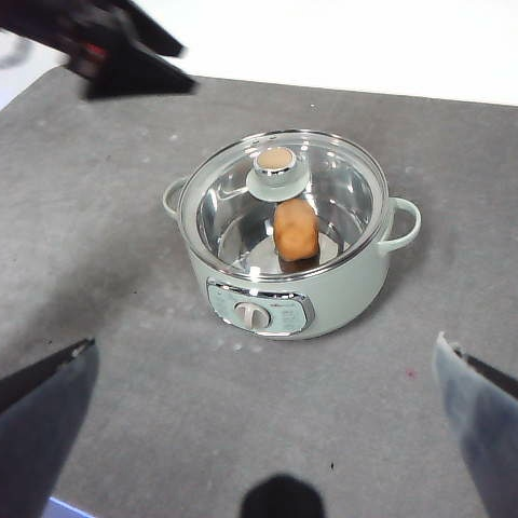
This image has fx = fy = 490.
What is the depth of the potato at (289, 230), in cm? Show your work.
Real span ~ 5.2 cm
Edge pixels: (273, 230), (317, 230)
Span in the image = 317 - 273 = 44 px
Distance from the camera = focal length * real span / span in the image = 490 * 5.2 / 44 = 57.9 cm
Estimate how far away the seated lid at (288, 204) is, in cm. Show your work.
Real span ~ 23.6 cm
Edge pixels: (179, 225), (385, 186)
Span in the image = sqrt((385 - 179)**2 + (225 - 186)**2) = 210 px
Distance from the camera = focal length * real span / span in the image = 490 * 23.6 / 210 = 55.1 cm
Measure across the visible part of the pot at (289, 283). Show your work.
Real span ~ 26.4 cm
Edge pixels: (232, 144), (357, 316)
Span in the image = sqrt((357 - 232)**2 + (316 - 144)**2) = 213 px
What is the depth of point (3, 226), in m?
0.78
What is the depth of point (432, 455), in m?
0.48
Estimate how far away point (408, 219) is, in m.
0.63
